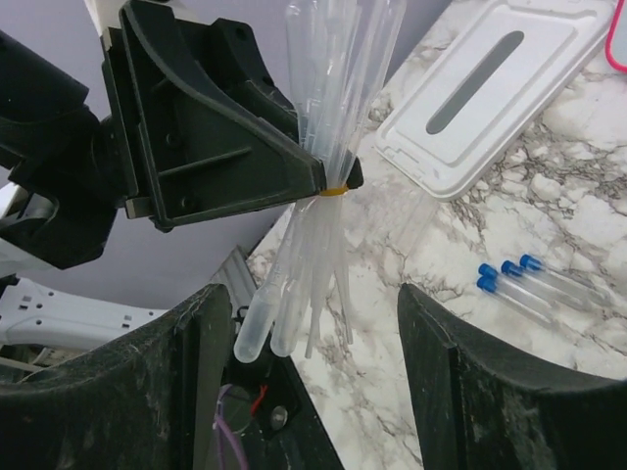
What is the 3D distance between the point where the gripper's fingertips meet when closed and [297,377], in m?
0.450

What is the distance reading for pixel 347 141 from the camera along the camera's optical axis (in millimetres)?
162

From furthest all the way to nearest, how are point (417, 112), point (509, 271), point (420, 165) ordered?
1. point (417, 112)
2. point (420, 165)
3. point (509, 271)

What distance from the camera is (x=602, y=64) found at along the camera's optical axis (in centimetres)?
44.9

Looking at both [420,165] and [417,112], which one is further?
[417,112]

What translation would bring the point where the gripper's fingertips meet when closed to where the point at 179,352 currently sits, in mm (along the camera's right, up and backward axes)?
(-31, -8, 50)

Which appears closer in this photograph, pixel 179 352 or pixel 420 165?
pixel 179 352

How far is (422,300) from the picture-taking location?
11.9 centimetres

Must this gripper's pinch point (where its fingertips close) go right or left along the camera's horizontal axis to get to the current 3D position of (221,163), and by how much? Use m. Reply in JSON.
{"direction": "left", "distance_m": 0.038}

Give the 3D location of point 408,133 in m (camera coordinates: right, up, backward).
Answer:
(0.136, 0.145, -0.607)

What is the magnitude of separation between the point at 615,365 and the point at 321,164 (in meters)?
0.315

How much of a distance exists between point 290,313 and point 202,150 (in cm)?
8.3

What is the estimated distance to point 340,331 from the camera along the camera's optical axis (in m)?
0.549

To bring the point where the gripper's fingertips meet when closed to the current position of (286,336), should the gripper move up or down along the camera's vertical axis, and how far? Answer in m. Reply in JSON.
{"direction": "down", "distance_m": 0.028}

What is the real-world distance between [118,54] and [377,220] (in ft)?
1.440

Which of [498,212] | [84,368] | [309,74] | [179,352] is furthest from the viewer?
[498,212]

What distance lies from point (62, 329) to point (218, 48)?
1.285ft

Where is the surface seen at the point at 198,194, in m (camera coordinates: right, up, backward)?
(-0.052, 0.019, -0.196)

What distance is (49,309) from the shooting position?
471 millimetres

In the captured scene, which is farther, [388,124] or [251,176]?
[388,124]

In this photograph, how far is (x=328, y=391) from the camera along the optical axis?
0.520 metres

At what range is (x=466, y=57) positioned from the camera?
592 millimetres

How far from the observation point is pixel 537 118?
479 millimetres

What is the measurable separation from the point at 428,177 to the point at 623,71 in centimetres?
22.9

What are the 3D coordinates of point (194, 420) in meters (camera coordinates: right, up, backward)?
(-0.030, -0.048, -0.109)

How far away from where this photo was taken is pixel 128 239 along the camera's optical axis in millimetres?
756

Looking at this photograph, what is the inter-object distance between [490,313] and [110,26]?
0.387m
